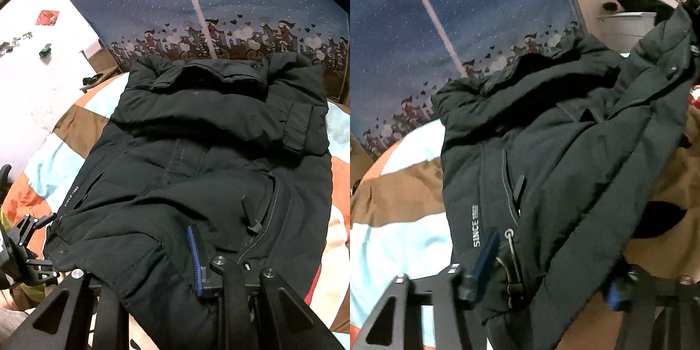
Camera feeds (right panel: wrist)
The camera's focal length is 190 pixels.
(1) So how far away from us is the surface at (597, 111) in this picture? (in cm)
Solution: Roughly 24.5 cm.
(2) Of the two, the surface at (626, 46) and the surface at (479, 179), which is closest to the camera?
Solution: The surface at (479, 179) is closest.
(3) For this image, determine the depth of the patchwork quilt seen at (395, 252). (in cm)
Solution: It's 24.7 cm away.
